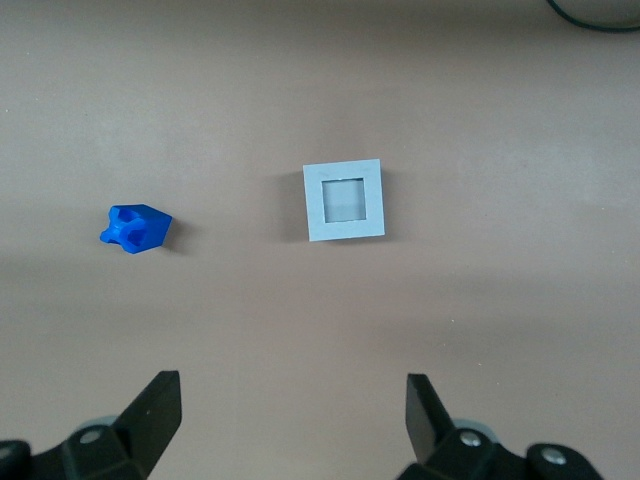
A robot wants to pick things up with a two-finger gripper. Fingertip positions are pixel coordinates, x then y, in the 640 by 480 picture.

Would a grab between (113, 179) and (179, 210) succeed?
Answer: No

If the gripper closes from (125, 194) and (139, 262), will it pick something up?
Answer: Yes

